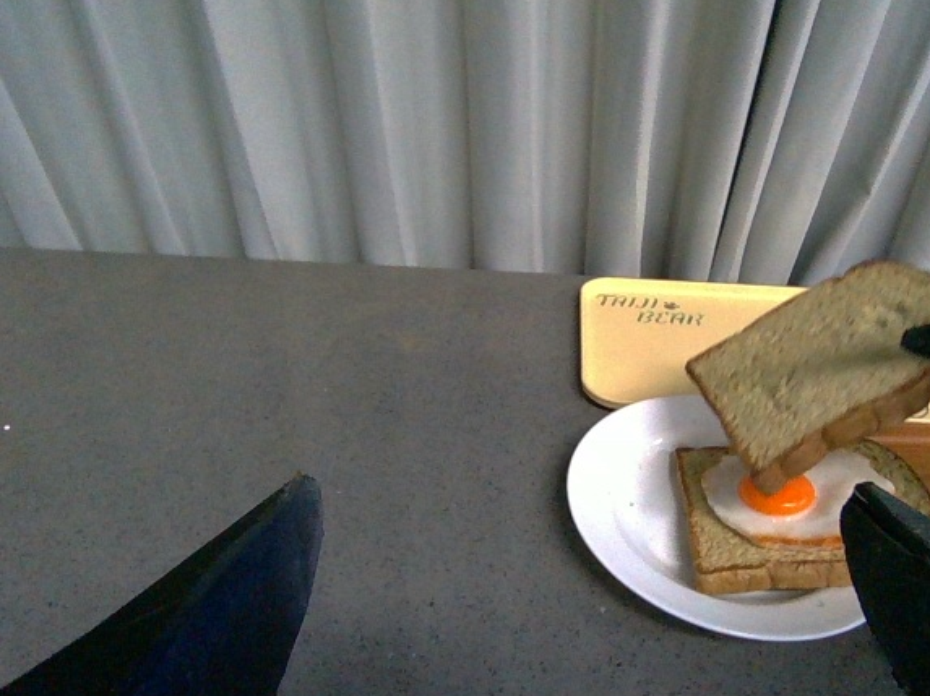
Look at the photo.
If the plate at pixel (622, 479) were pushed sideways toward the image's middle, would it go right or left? Left
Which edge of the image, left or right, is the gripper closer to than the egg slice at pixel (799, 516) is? Left
